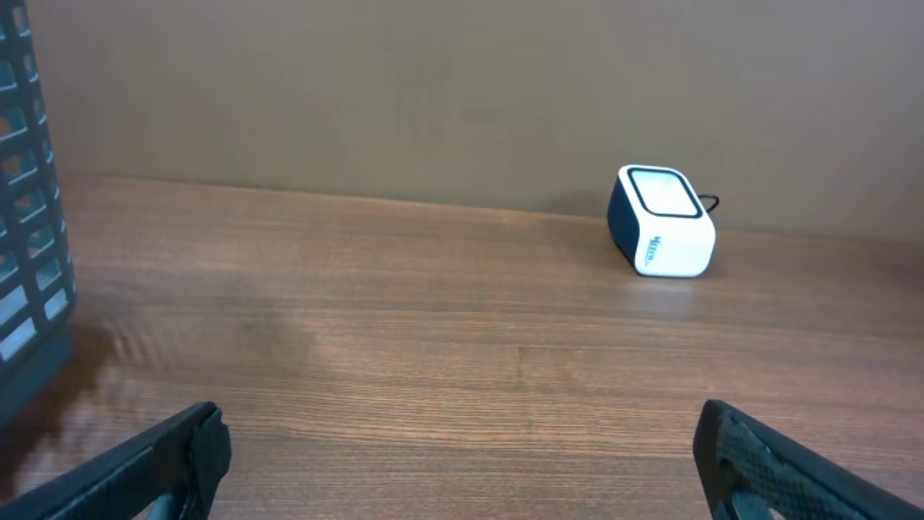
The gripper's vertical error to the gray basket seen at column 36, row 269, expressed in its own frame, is 5.4 cm down.
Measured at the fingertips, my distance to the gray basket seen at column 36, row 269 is 31.4 cm.
